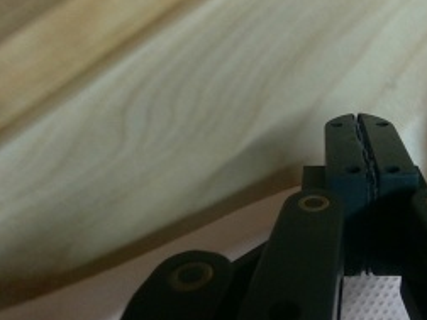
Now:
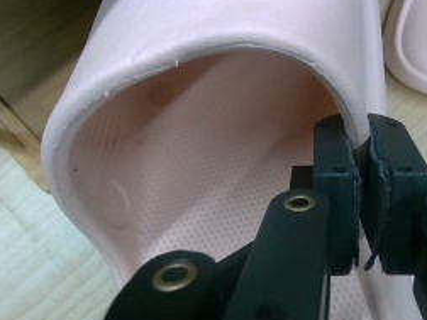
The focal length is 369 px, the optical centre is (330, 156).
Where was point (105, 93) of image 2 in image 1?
out of view
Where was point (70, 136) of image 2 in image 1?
out of view
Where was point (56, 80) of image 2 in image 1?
out of view
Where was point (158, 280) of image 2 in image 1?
on the gripper
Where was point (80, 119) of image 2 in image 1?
out of view
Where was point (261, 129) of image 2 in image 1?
out of view
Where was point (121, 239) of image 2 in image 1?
out of view
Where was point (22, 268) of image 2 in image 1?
out of view
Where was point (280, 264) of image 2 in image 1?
on the gripper
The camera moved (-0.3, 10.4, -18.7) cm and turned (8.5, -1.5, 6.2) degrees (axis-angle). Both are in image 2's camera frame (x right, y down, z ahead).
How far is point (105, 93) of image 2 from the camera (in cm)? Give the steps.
Match in image 1: out of view, so can't triangulate
Estimated depth ≈ 8.9 cm
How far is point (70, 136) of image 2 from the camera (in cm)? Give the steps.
Match in image 1: out of view, so can't triangulate
Estimated depth ≈ 9.6 cm
